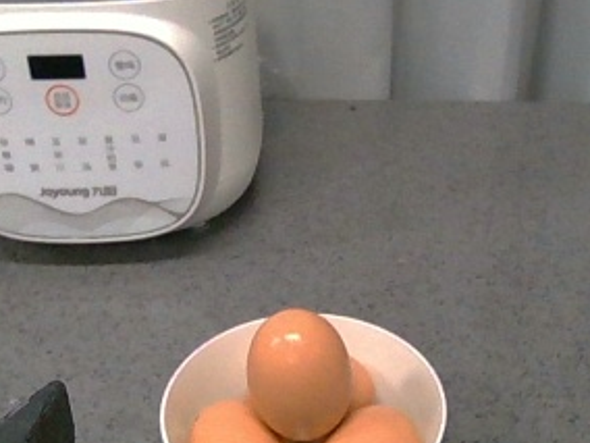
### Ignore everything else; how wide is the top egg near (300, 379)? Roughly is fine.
It's about 4cm across.

